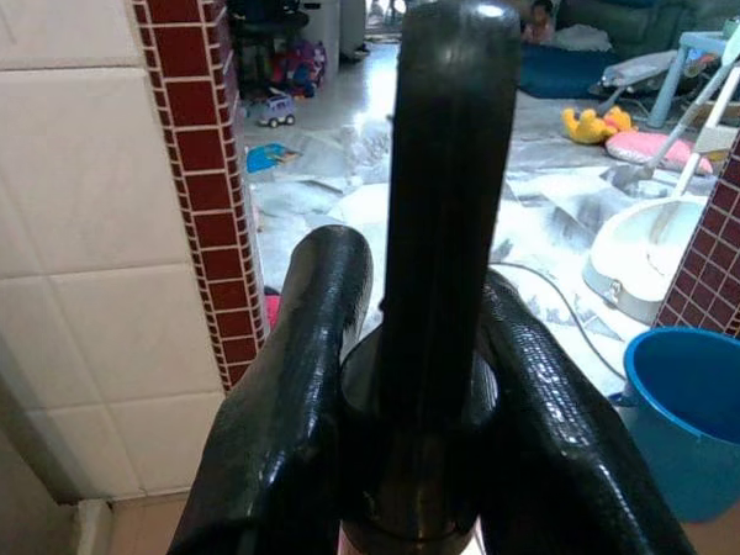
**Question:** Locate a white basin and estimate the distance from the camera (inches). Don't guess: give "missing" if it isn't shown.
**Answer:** 639,255, 55.2 inches

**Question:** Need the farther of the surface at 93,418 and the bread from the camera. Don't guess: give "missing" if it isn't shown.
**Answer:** missing

